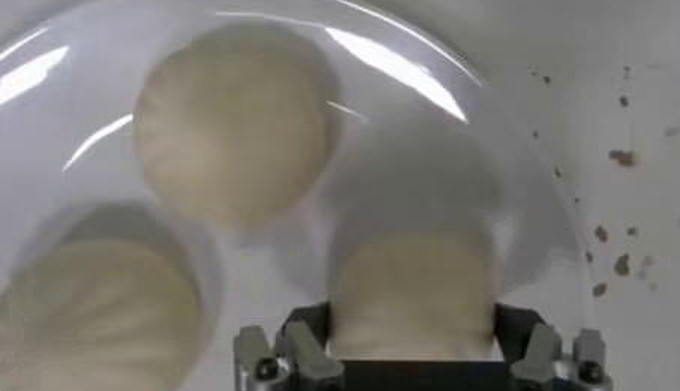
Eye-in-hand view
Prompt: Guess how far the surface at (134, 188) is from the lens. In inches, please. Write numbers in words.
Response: Nine inches.

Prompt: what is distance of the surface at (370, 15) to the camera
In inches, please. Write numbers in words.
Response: Nine inches.

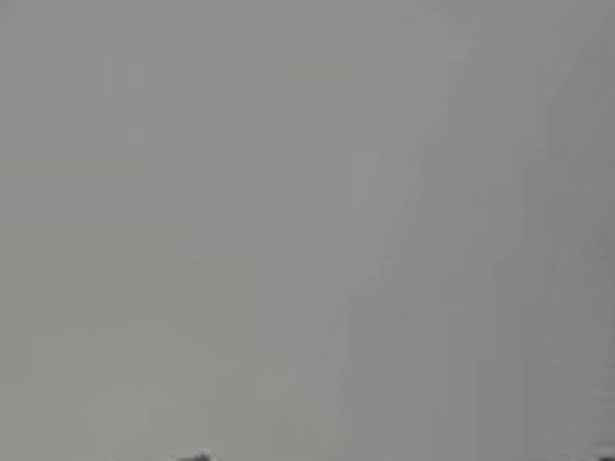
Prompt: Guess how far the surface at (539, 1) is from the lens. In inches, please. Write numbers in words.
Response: Twenty-six inches.

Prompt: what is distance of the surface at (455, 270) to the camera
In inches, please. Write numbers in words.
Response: Twenty-six inches.

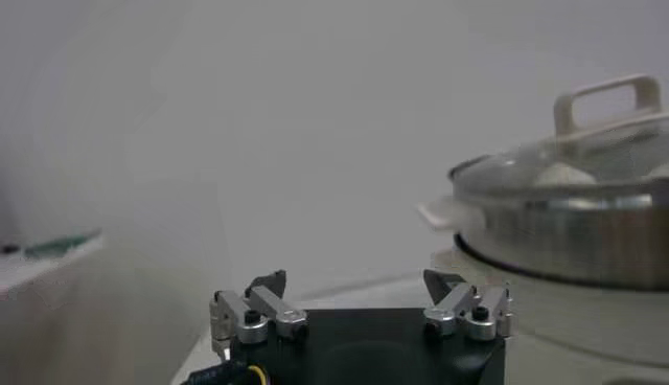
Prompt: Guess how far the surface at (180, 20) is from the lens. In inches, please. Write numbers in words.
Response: Twenty-three inches.

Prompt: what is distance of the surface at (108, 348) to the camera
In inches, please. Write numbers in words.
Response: Twenty-six inches.

